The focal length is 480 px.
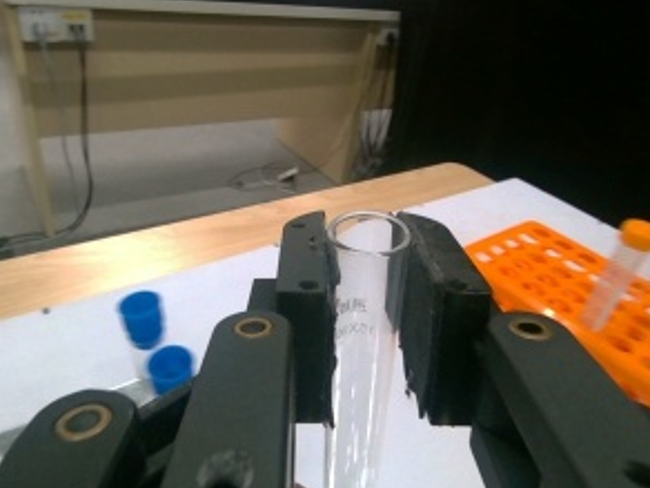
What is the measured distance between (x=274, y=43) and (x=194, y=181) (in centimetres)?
64.5

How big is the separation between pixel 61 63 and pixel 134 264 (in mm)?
1145

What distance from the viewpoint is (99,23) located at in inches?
51.03

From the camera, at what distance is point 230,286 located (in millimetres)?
397

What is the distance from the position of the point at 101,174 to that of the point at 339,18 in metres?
1.090

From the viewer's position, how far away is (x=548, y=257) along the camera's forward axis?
0.418 metres

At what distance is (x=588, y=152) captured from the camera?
1203 millimetres

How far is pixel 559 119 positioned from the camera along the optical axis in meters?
1.249

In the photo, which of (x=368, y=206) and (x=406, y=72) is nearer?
(x=368, y=206)

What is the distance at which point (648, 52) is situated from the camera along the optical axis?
1.044 meters

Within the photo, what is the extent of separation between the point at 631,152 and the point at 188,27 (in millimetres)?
1237

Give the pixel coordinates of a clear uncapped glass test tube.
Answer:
(363, 348)

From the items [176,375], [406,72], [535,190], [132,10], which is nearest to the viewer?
[176,375]

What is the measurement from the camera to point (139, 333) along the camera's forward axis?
0.589ft

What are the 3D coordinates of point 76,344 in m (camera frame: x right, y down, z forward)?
(-0.167, 0.068, 0.320)

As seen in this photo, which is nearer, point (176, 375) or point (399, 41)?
point (176, 375)

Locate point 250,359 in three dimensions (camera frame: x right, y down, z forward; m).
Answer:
(-0.010, 0.016, 0.064)

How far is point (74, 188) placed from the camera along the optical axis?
62.86 inches
